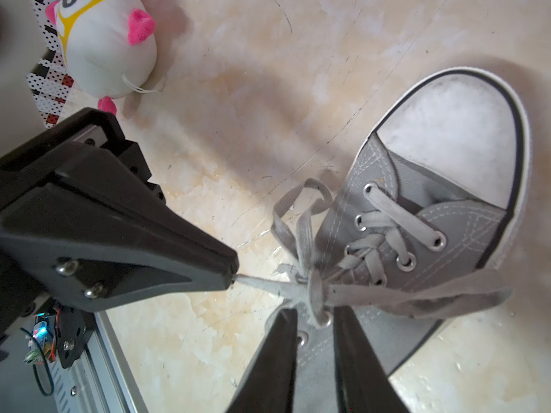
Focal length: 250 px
If the grey canvas sneaker were stacked directly on top of the pink-striped plush toy, which way would the grey canvas sneaker have to shift sideways in the image: right or left?
Answer:
left
Which word, left or right, makes 'the pink-striped plush toy is not to the ___ of the gripper' true from the camera's view?
Answer:
right
If this were one lens of a stereo pair, which would show the larger disparity between left and right images: the grey canvas sneaker or the pink-striped plush toy?
Answer:
the grey canvas sneaker
If the gripper was sweeping rightward in the camera view to line up with the grey canvas sneaker and stopped now, which describes its error, stopped short or overshot?
Answer:
stopped short
